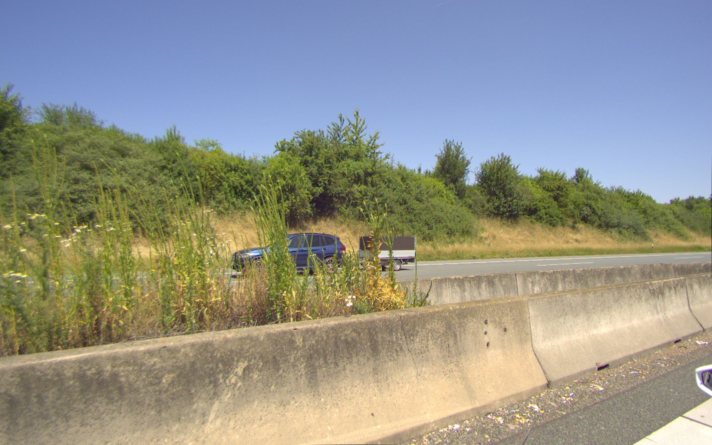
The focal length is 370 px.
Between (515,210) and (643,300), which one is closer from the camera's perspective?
(643,300)

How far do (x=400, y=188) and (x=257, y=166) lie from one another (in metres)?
12.9

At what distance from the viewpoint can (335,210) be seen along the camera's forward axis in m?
30.7

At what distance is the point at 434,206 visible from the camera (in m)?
33.4

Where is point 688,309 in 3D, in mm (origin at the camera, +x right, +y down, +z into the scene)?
(5038, 1236, 5582)

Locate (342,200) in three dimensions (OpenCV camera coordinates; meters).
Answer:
(-1.43, -1.99, 31.12)

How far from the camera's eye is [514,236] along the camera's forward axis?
38010mm

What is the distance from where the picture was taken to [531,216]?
4417 centimetres

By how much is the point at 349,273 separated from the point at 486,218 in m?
39.3

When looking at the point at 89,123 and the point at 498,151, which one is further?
the point at 498,151

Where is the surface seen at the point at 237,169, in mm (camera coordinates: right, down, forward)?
(-8885, -3906, 26698)

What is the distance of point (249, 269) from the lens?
3.33 m

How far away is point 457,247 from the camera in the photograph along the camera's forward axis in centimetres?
2830

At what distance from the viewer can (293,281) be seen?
11650 millimetres

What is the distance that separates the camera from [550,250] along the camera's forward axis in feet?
110

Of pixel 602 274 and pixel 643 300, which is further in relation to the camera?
pixel 602 274

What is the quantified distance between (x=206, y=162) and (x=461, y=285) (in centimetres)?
2399

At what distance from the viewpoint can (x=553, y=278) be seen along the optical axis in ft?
22.8

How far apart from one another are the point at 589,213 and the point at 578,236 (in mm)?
9011

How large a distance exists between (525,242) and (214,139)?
1064 inches

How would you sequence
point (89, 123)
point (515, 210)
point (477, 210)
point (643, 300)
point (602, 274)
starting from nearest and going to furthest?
point (643, 300) < point (602, 274) < point (89, 123) < point (477, 210) < point (515, 210)

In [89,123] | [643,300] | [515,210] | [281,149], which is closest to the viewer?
[643,300]

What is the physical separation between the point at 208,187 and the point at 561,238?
123 feet
